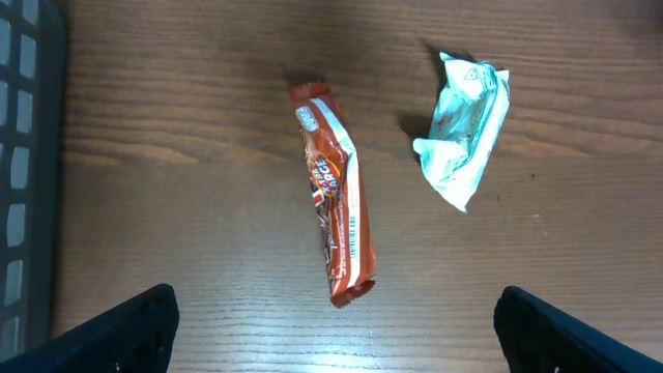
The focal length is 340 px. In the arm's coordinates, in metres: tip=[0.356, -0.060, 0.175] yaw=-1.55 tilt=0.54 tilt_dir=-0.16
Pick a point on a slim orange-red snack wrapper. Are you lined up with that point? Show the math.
Slim orange-red snack wrapper: at (333, 162)
Where the gripper would land: (310, 243)
Error right in the picture ≈ 0.015 m
Error up in the picture ≈ 0.065 m
Picture right, in the arm's axes = (cos(yaw), sin(yaw)) = (cos(-1.55), sin(-1.55)) = (0.021, -1.000)
Picture up, in the arm's axes = (-sin(yaw), cos(yaw)) = (1.000, 0.021)
Move = error right × picture right + error up × picture up = 0.015 × (0.021, -1.000) + 0.065 × (1.000, 0.021) = (0.065, -0.014) m
Target = tip + move = (0.356, -0.060) + (0.065, -0.014) = (0.421, -0.074) m
Distance to move = √(0.065² + (-0.014)²) = 0.066 m
Lined up (within 0.02 m)? 0.066 ≥ 0.02, so no
